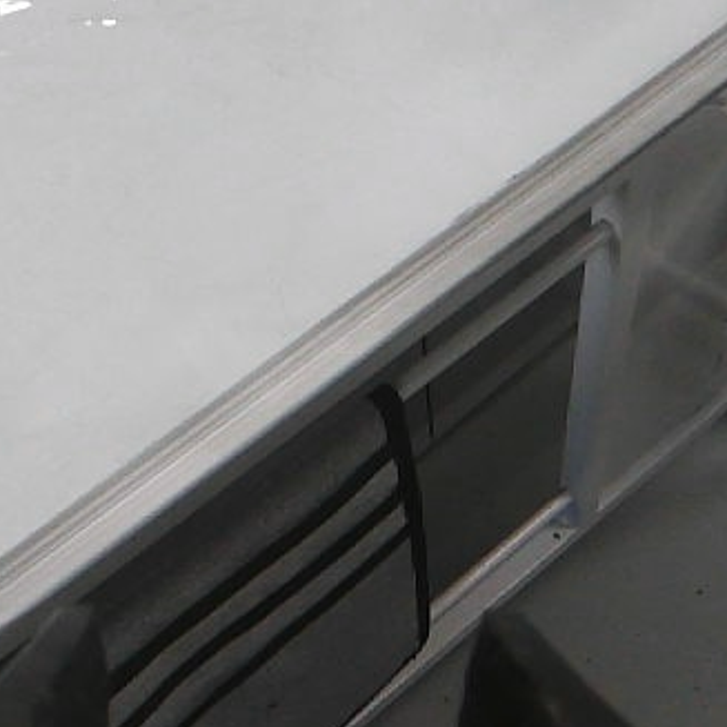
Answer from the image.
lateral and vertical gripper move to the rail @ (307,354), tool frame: 0.4 inches right, 1.8 inches down
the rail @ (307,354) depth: 13.9 inches
